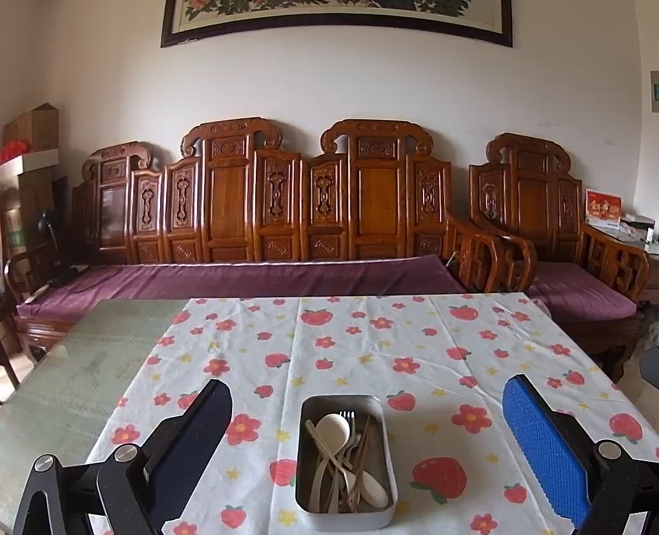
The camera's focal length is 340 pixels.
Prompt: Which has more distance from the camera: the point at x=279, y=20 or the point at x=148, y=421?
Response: point at x=279, y=20

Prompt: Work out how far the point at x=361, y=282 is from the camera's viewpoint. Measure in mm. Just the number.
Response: 1295

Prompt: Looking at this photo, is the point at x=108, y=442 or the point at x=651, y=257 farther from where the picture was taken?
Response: point at x=651, y=257

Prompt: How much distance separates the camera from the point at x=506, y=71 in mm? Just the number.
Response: 1356

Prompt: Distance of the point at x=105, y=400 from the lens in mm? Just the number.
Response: 532

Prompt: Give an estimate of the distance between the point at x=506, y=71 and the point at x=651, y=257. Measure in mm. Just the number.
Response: 1175

